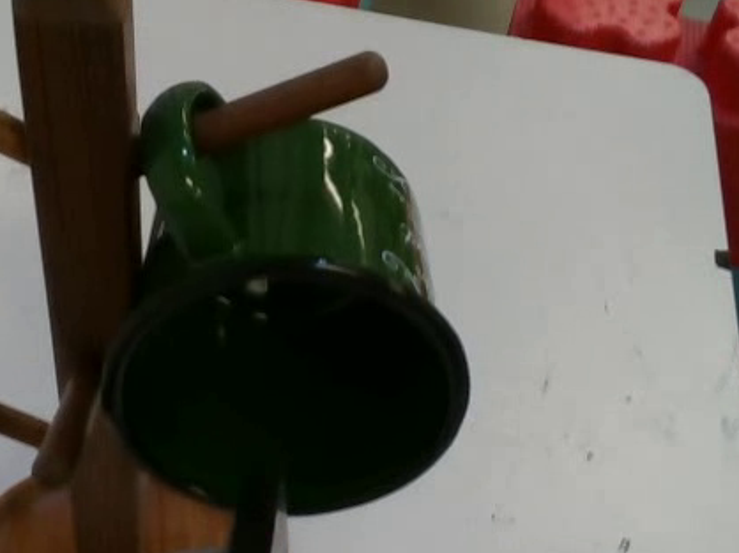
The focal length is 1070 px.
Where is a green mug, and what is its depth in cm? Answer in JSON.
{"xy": [283, 345], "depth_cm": 31.9}
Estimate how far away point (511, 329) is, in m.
0.596
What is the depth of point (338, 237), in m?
0.254
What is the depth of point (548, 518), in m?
0.518
